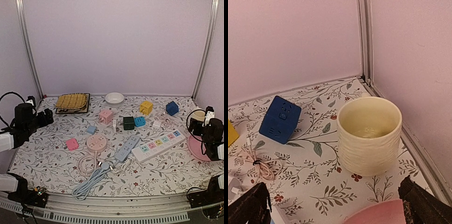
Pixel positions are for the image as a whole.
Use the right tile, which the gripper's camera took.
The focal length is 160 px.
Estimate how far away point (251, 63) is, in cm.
42.3
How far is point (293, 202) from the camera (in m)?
0.21
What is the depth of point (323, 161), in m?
0.26
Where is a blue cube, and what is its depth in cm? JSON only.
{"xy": [280, 119], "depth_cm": 26.3}
